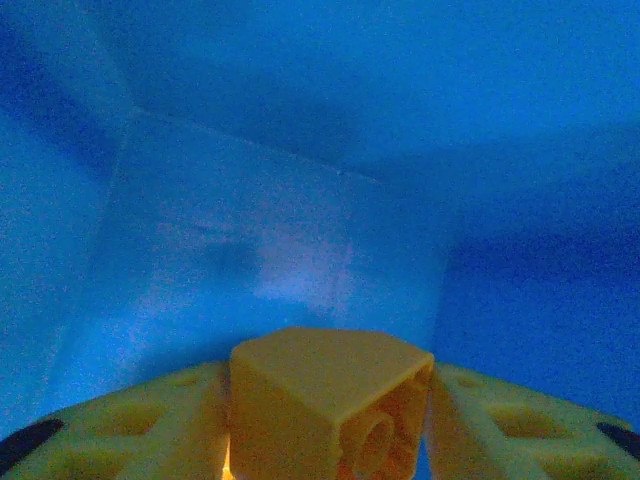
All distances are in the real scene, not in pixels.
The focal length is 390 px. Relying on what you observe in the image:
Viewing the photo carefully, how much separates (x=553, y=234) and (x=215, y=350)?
11.2 cm

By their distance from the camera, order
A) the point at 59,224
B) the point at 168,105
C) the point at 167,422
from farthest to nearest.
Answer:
the point at 168,105
the point at 59,224
the point at 167,422

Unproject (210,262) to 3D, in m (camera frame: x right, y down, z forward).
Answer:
(-0.037, 0.008, 0.132)

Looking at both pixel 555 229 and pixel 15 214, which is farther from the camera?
pixel 555 229

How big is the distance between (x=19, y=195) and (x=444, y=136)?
92 mm

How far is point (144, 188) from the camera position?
0.125 metres

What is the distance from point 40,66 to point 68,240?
46 millimetres

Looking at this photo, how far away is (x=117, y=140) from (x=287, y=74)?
6.1 cm

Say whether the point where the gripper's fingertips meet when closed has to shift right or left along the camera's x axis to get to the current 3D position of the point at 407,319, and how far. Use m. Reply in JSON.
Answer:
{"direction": "right", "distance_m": 0.032}

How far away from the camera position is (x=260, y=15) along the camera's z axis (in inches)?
2.69

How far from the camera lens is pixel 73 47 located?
0.255ft

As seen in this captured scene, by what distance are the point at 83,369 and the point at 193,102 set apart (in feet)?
0.285

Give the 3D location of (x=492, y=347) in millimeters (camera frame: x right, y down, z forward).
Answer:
(55, 35, 124)

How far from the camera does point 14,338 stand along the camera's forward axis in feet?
0.288

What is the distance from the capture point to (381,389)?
0.229ft

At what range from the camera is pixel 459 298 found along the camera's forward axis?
5.67 inches

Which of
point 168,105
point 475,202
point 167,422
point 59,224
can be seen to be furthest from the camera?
point 475,202

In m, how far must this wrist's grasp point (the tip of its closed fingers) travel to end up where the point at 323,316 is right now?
0.048

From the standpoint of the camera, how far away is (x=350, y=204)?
14.3 cm

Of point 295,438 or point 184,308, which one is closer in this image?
point 295,438

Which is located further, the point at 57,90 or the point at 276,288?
the point at 276,288

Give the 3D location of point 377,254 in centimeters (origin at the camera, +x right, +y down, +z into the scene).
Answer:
(2.2, 0.6, 14.7)

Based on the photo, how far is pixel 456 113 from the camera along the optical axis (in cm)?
8.4

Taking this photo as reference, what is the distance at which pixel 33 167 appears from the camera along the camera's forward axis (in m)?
0.076

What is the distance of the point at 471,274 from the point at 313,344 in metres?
0.082

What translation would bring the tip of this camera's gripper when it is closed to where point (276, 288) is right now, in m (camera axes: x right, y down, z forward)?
(-0.016, -0.017, 0.044)

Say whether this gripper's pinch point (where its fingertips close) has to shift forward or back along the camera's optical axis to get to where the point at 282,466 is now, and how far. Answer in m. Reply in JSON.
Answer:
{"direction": "back", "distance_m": 0.023}
